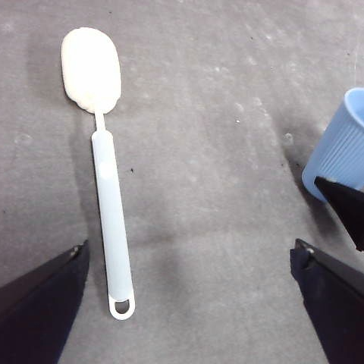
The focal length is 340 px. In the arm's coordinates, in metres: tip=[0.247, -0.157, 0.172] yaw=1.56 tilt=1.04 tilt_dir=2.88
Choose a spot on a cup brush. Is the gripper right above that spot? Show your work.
Cup brush: pixel (107, 175)
Where the gripper would land: (108, 340)
Error right in the image ≈ -0.024 m
Error up in the image ≈ 0.125 m
Image right, in the arm's axes = (cos(yaw), sin(yaw)) = (cos(1.56), sin(1.56)) = (0.011, 1.000)
Image up, in the arm's axes = (-sin(yaw), cos(yaw)) = (-1.000, 0.011)
Move = error right · image right + error up · image up = -0.024 · (0.011, 1.000) + 0.125 · (-1.000, 0.011) = (-0.125, -0.023) m
Goal = tip + move = (0.247, -0.157) + (-0.125, -0.023) = (0.122, -0.180) m
Distance to move = √((-0.125)² + (-0.023)²) = 0.127 m
Lined up (within 0.02 m)? 0.127 ≥ 0.02, so no
